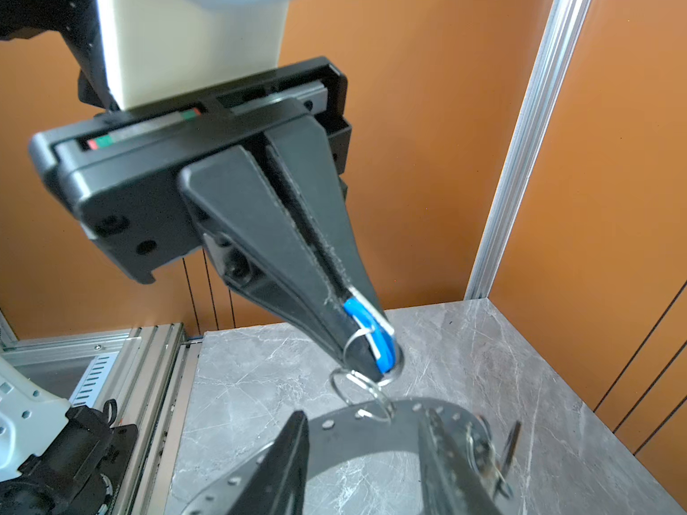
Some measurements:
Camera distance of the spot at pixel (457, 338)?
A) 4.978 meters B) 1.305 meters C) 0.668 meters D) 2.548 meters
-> C) 0.668 meters
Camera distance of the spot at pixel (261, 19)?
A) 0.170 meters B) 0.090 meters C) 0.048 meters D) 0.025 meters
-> B) 0.090 meters
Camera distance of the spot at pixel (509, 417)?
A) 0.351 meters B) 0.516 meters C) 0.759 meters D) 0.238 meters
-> B) 0.516 meters
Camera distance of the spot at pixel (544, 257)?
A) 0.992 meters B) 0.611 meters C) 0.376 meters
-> B) 0.611 meters
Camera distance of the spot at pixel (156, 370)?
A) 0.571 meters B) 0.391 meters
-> A) 0.571 meters
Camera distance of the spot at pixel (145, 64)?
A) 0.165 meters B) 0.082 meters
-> B) 0.082 meters
